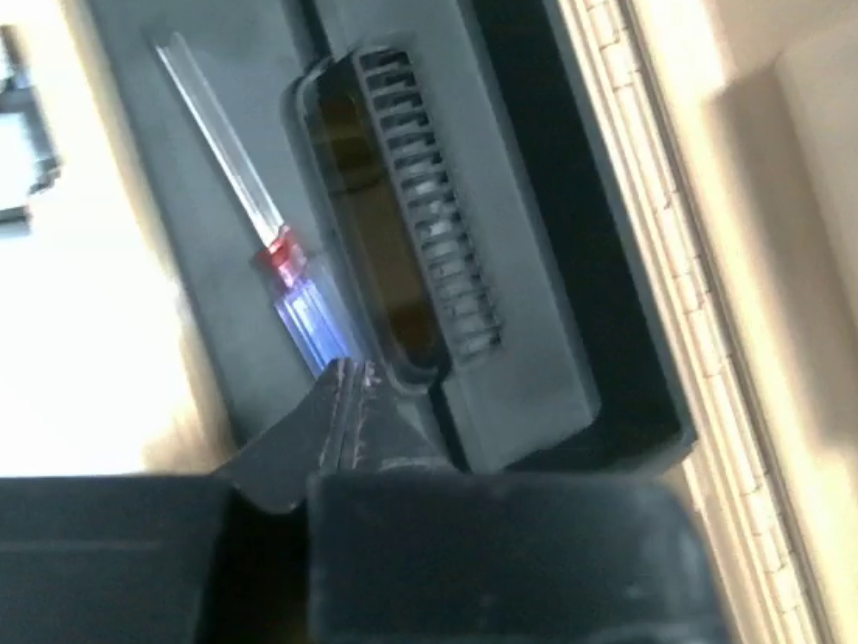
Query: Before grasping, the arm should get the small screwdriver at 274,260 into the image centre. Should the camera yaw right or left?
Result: Left
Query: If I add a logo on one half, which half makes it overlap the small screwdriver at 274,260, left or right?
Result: Left
